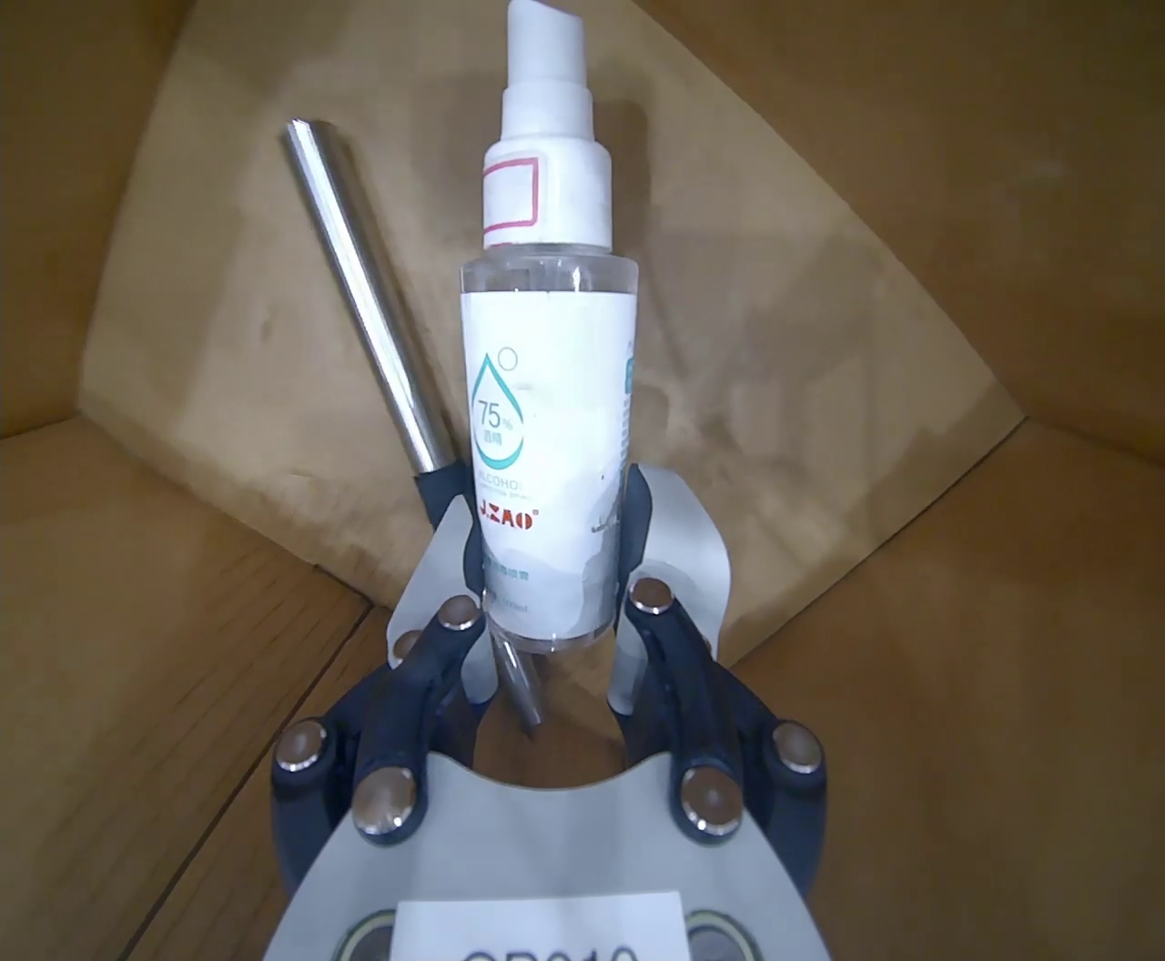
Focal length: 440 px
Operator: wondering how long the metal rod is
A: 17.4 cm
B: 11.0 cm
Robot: B: 11.0 cm
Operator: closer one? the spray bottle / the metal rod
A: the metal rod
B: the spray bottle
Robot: B: the spray bottle
